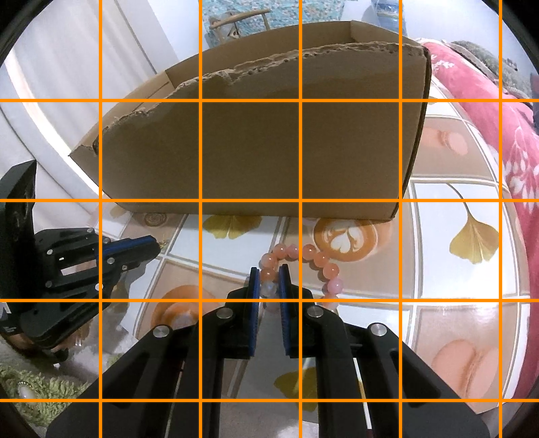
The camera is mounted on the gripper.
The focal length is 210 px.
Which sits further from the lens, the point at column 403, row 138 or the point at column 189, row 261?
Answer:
the point at column 189, row 261
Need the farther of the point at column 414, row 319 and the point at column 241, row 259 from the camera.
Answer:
the point at column 241, row 259
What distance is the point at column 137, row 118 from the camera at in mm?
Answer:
~88 millimetres
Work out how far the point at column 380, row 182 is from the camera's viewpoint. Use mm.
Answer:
~99 millimetres
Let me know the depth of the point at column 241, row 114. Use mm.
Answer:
~82 millimetres
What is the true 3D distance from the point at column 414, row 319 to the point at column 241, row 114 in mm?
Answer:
~141 millimetres
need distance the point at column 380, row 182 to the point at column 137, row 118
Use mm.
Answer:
~139 millimetres
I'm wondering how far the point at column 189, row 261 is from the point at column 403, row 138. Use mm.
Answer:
~162 millimetres
